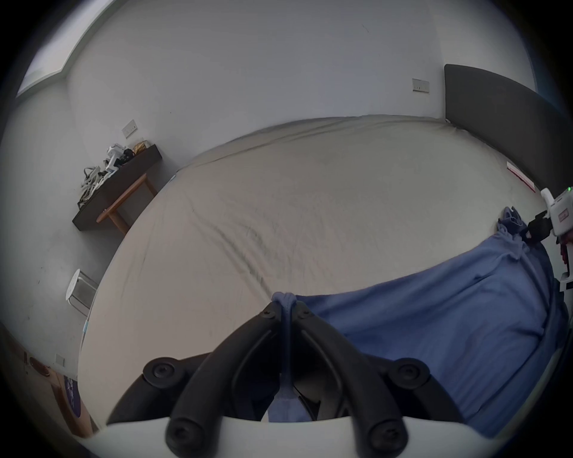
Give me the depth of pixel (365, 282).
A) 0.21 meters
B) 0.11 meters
A)
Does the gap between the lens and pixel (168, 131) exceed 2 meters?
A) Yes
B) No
B)
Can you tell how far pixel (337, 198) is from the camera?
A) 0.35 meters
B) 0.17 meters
A)
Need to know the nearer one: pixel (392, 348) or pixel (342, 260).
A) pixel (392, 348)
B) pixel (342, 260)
A)
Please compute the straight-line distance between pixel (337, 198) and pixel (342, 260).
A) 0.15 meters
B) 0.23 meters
A)
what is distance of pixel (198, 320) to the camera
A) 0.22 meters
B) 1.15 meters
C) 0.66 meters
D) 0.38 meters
A)
